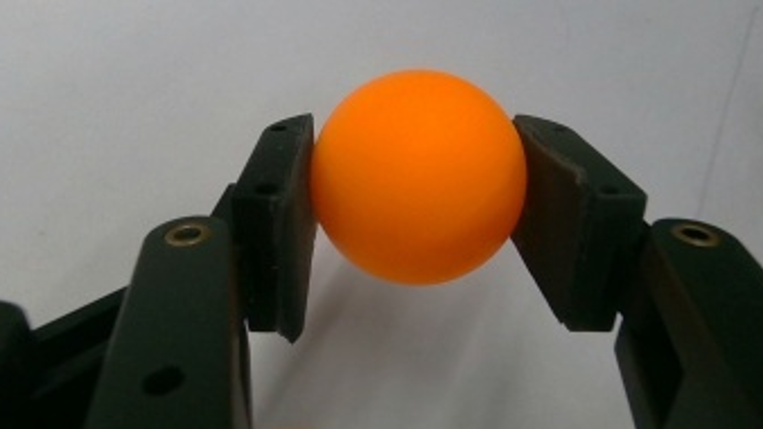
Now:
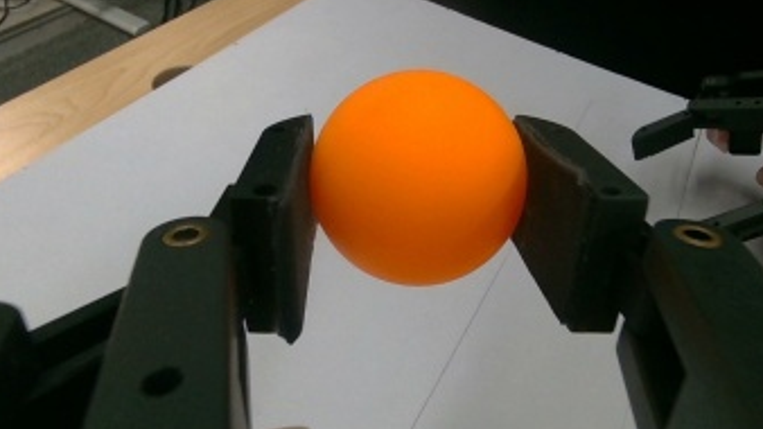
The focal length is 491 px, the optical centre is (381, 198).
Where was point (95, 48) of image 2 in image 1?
out of view
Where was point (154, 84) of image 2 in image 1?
out of view
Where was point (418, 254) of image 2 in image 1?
moved
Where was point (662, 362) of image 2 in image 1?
on the gripper
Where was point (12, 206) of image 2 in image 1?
out of view
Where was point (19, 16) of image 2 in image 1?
out of view
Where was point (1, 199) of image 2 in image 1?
out of view
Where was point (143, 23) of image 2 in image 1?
out of view
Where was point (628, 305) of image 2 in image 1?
on the gripper
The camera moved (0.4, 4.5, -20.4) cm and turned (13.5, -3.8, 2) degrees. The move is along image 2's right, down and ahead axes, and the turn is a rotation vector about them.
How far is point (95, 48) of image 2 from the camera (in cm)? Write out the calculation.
Match in image 1: out of view, so can't triangulate
Depth by eye ≈ 159.9 cm
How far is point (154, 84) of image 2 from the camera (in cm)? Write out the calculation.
Match in image 1: out of view, so can't triangulate
Depth by eye ≈ 43.5 cm
